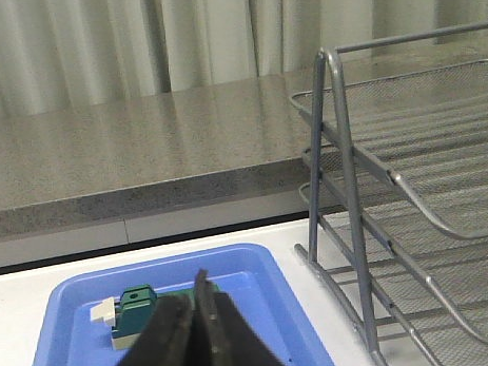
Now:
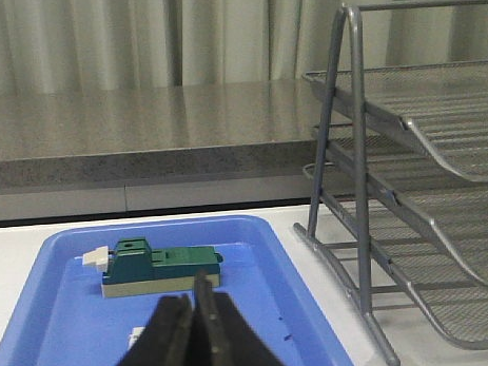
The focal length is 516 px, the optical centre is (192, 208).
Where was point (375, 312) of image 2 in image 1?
[382, 345]
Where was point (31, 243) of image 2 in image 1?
[38, 291]
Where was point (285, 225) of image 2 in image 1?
[286, 246]
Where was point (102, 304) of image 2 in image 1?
[114, 357]
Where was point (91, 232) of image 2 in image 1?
[96, 278]
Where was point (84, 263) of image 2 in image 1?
[92, 318]
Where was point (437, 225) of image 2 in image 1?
[434, 281]
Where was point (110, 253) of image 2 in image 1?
[116, 304]
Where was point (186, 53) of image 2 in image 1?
[171, 59]
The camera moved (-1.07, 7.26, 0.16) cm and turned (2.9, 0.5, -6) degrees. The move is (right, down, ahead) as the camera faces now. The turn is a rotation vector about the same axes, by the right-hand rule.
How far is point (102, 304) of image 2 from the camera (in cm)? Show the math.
In image 1: (114, 357)
Lens distortion: small
Without the rotation = (114, 357) rotated by (-2.9, -0.5, 6) degrees = (91, 377)
Disparity in y = 377 - 304 = 73 px
Pixels from centre = 377 - 208 = 169 px
Depth = (focal length * move down - pixels from centre * move ahead) / disparity = (516 * 7.26 - 169 * 0.16) / 73 = (3746.16 - 27.04) / 73 = 3719.12 / 73 = 50.9 cm
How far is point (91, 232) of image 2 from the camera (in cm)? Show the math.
In image 1: (96, 278)
Lens distortion: small
Without the rotation = (96, 278) rotated by (-2.9, -0.5, 6) degrees = (82, 294)
Disparity in y = 294 - 232 = 62 px
Pixels from centre = 294 - 208 = 86 px
Depth = (focal length * move down - pixels from centre * move ahead) / disparity = (516 * 7.26 - 86 * 0.16) / 62 = (3746.16 - 13.76) / 62 = 3732.4 / 62 = 60.2 cm
